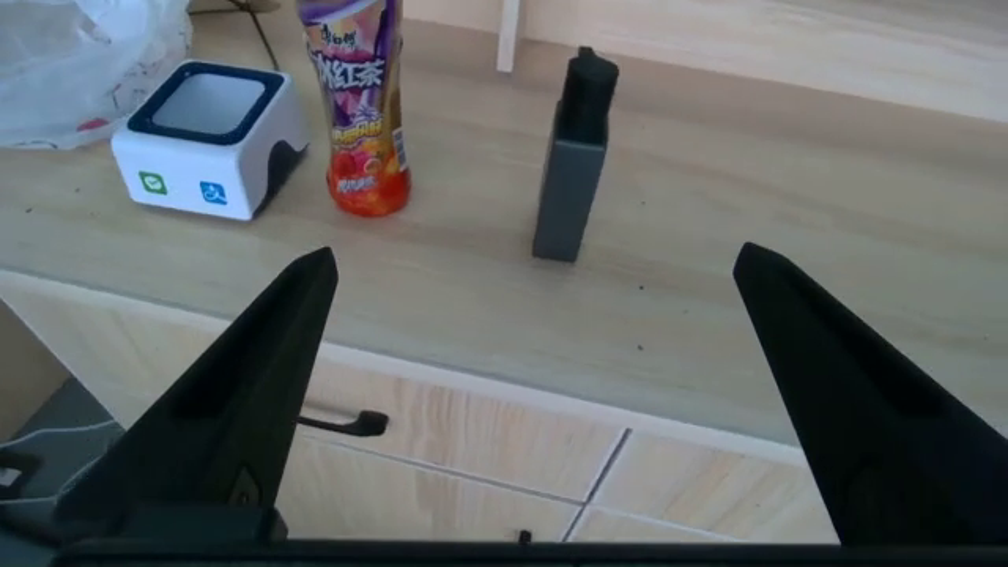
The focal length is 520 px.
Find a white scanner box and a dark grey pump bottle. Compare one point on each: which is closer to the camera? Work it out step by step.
White scanner box: pixel (208, 139), depth ≈ 35.8 cm
Dark grey pump bottle: pixel (570, 163), depth ≈ 32.2 cm
Depths: 32.2 < 35.8
Answer: dark grey pump bottle
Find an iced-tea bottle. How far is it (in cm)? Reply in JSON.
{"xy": [359, 103], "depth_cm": 33.1}
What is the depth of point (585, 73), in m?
0.304
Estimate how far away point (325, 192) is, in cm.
41.7
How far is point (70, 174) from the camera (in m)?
0.410
